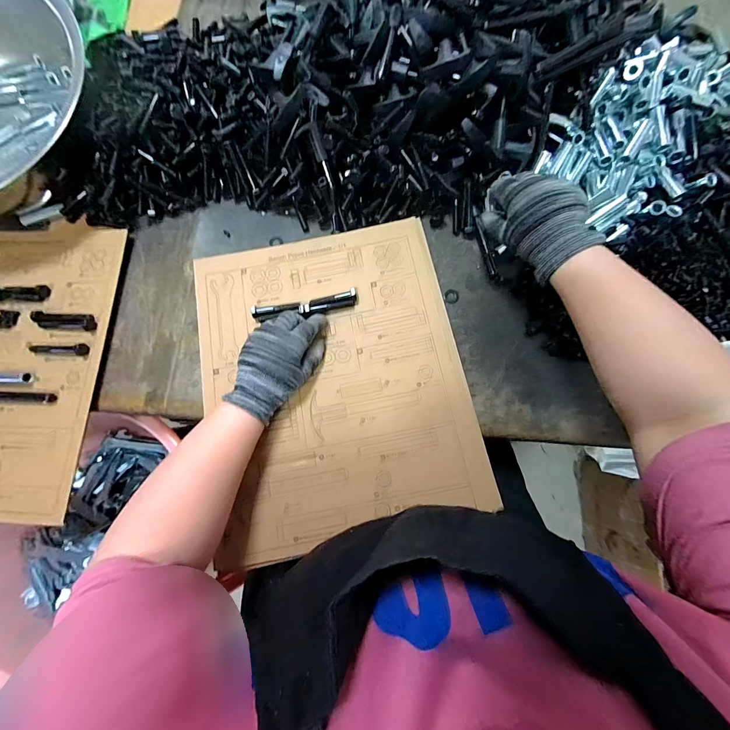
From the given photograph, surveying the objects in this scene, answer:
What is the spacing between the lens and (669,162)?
38.2 centimetres

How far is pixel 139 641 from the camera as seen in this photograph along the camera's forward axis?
0.214 m

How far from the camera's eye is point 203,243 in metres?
0.457

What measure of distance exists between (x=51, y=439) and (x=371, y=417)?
1.272ft

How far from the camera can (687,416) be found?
237 millimetres

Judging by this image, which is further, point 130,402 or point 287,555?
point 130,402

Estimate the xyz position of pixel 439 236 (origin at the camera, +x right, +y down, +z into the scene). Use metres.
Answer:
(0.105, -0.180, 0.456)

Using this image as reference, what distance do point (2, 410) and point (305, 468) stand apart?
39.6 cm

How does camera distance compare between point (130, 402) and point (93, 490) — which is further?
point (93, 490)

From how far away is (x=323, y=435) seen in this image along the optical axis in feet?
1.248

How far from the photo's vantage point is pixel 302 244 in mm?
444

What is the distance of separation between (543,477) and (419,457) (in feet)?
3.029

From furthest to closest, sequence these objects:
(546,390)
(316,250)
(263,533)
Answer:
(316,250) > (546,390) > (263,533)

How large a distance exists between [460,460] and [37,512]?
0.493m

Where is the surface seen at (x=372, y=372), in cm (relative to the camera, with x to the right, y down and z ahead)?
(0.9, 1.0, 39.5)

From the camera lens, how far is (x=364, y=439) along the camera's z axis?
0.376 metres

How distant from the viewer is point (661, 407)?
0.251m

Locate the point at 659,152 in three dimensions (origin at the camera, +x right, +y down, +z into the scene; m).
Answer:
(0.345, -0.250, 0.383)

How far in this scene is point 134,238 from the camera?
46.5 centimetres

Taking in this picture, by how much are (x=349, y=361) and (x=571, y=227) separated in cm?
26.7

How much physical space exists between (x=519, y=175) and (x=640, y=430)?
27.0cm

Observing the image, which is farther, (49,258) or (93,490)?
(93,490)

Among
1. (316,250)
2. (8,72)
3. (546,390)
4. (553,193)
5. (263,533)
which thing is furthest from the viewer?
(8,72)
